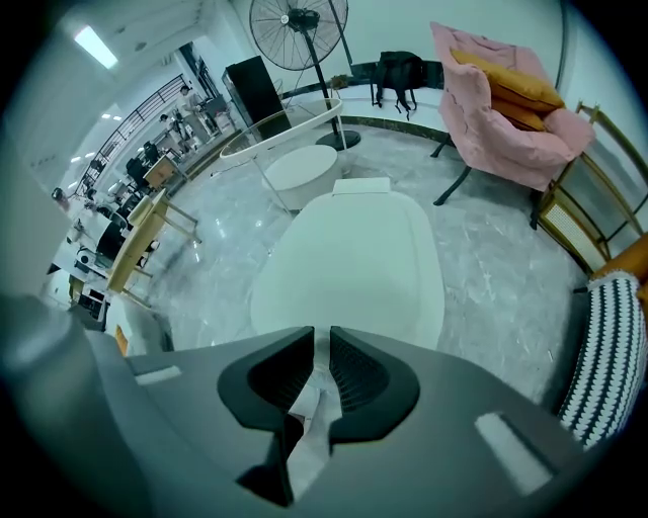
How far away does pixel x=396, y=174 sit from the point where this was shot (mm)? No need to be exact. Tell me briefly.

Depth: 812 mm.

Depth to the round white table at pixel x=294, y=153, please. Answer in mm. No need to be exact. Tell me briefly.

About 880 mm from the camera.

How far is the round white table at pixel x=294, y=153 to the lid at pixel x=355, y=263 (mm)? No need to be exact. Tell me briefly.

roughly 995 mm

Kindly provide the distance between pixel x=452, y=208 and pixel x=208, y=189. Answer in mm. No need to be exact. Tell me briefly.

Best guess: 2442 mm.

